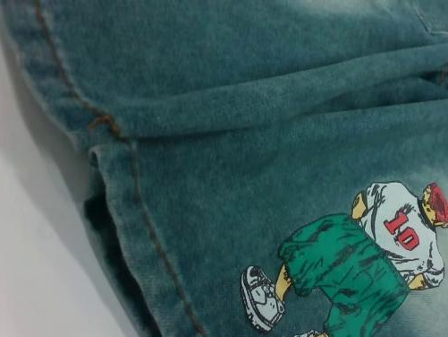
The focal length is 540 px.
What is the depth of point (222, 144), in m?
0.211
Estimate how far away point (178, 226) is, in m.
0.195
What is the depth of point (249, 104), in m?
0.211
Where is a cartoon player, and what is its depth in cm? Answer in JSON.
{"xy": [372, 255], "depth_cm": 25.3}
